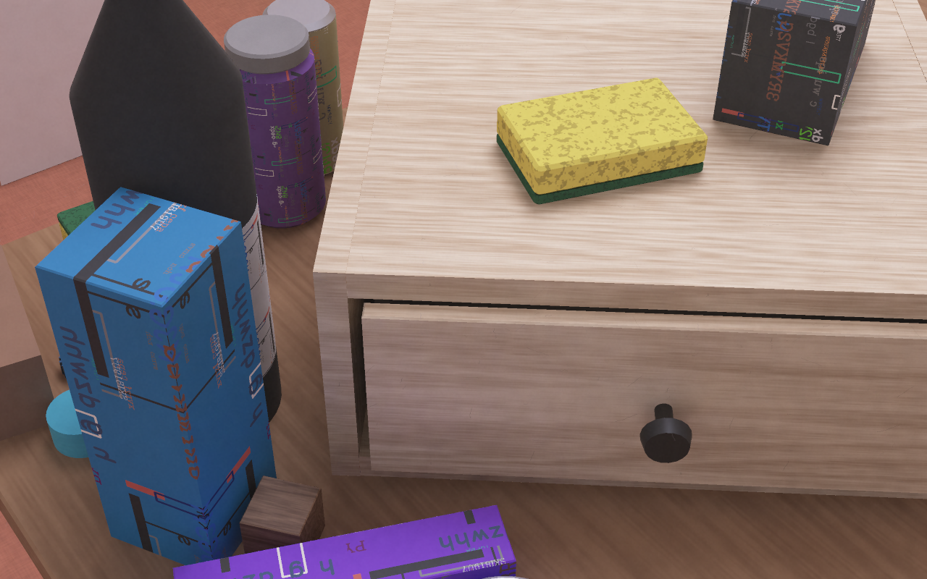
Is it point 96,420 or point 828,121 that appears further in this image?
point 828,121

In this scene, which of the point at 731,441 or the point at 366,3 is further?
the point at 366,3

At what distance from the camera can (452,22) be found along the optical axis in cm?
85.4

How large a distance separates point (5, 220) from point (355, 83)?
1.376 meters

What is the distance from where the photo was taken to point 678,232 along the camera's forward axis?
68.5 centimetres

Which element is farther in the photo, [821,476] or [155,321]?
[821,476]

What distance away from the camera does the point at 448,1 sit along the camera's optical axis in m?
0.875

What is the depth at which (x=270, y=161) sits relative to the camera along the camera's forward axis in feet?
2.935

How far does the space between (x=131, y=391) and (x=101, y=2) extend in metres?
1.522

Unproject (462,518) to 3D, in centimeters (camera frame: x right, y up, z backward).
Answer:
(-0.1, -12.6, -69.8)

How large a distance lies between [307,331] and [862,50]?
16.19 inches

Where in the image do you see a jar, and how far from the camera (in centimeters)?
(281, 116), 87.2 centimeters

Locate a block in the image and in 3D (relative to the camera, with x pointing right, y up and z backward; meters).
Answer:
(282,515), at (-0.099, -0.124, -0.696)

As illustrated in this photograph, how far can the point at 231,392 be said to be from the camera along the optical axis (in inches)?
26.01

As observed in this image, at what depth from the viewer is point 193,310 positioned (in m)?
0.600

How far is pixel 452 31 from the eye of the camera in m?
0.845

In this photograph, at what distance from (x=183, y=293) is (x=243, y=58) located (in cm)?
30.2

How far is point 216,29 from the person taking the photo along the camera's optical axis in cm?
245.7

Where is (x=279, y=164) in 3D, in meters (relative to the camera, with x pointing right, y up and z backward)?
(-0.130, 0.088, -0.897)
